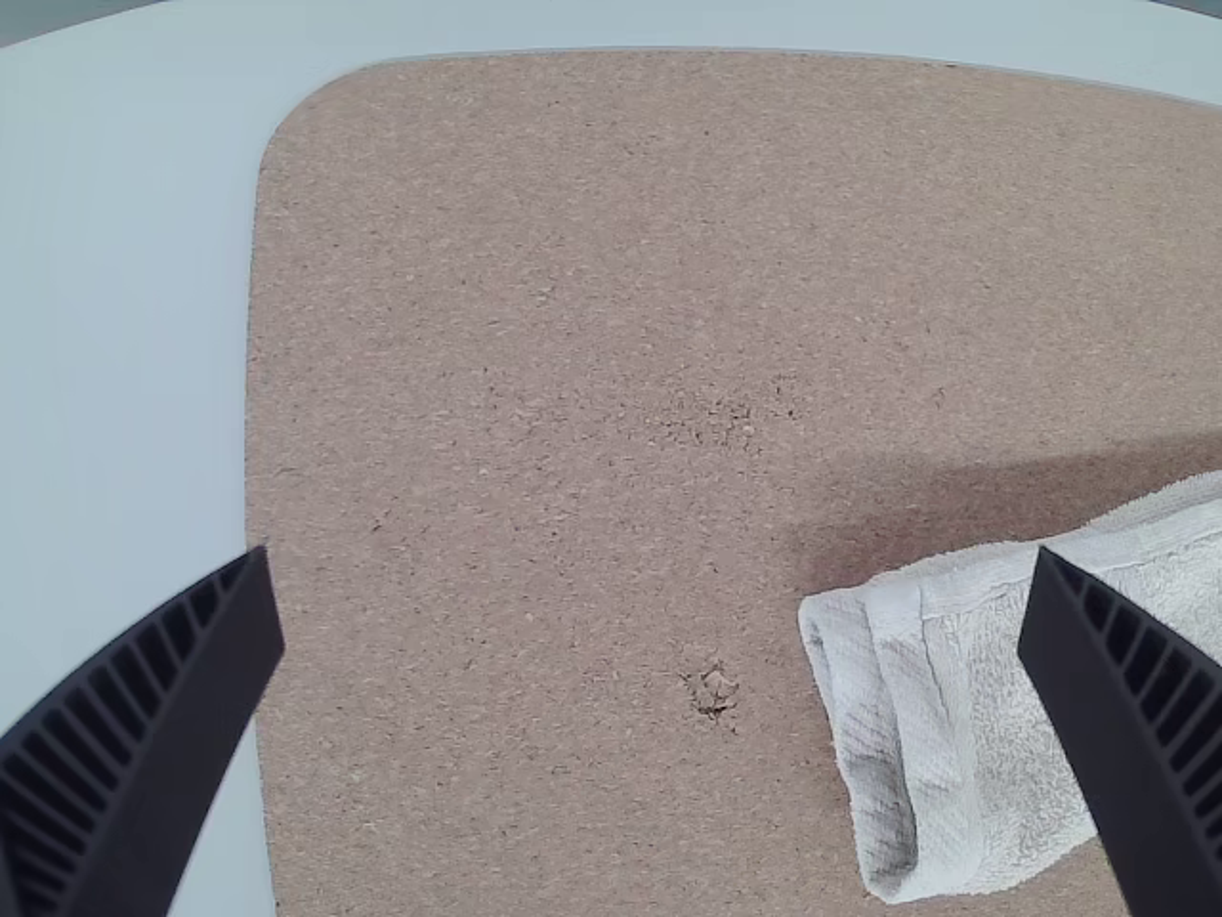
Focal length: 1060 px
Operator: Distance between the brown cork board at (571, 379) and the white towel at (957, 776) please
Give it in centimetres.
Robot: 14.1 cm.
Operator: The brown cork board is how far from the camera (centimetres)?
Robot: 27.7 cm.
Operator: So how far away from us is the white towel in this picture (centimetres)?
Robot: 22.8 cm.
